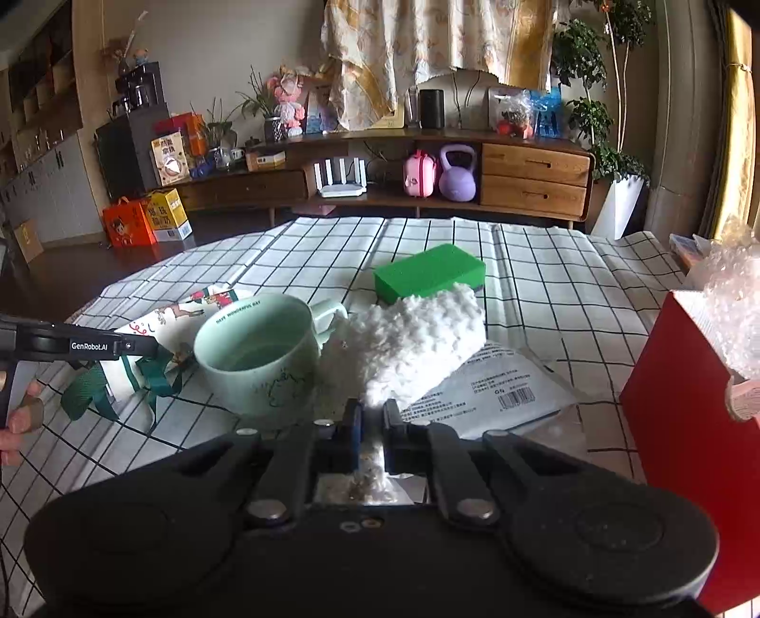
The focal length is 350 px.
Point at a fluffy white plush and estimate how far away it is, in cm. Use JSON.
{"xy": [399, 351], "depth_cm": 15.4}
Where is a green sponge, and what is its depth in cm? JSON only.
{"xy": [431, 271], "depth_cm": 34.7}
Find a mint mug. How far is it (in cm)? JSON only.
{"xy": [257, 351], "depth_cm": 26.5}
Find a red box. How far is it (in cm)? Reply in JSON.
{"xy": [125, 219], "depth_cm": 179.4}
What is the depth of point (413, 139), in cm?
136.6
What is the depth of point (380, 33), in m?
1.213
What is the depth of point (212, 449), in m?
0.083
